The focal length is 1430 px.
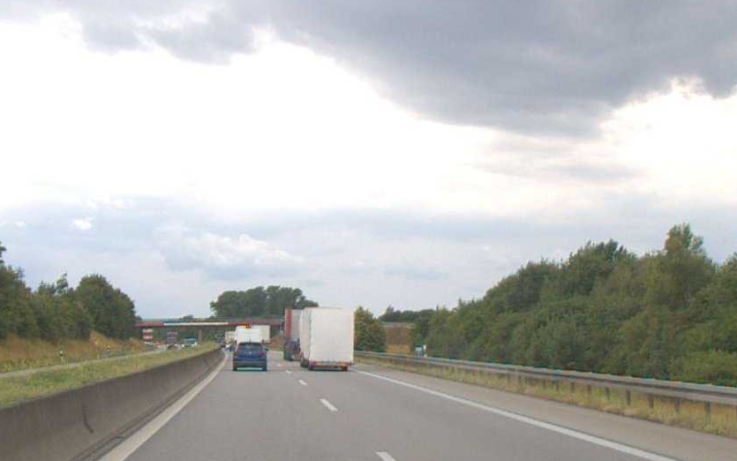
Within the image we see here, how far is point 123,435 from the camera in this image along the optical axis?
873 inches

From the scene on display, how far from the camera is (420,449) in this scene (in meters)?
20.2

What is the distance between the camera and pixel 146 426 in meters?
24.7

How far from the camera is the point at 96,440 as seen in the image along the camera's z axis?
19214mm

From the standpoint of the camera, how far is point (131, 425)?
24273mm

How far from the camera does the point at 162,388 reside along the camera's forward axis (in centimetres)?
3493

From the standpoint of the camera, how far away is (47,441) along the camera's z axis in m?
15.9
